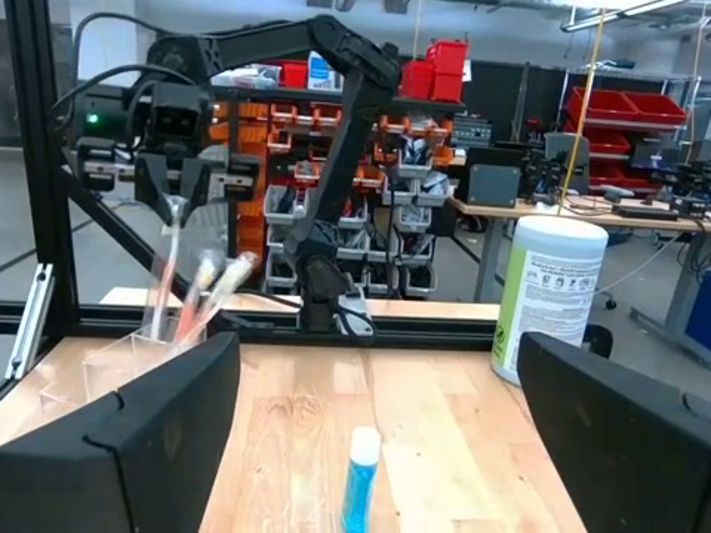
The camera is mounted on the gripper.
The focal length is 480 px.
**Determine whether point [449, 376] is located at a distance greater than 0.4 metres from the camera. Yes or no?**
Yes

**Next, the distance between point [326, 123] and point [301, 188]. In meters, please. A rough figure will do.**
0.3

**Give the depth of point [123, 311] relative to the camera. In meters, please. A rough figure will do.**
0.7

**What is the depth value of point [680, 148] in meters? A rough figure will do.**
4.6

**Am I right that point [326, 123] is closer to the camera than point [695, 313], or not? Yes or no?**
Yes

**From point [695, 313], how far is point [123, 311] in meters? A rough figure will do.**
3.1

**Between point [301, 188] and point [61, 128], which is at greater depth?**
point [301, 188]

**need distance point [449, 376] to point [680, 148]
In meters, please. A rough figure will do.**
5.1

